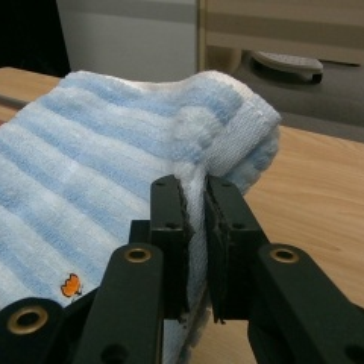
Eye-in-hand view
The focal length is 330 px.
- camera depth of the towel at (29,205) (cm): 13.2
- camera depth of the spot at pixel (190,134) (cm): 13.1
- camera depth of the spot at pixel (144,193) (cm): 13.4
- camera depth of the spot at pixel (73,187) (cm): 14.0
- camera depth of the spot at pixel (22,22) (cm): 127.8
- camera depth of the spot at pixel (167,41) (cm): 143.1
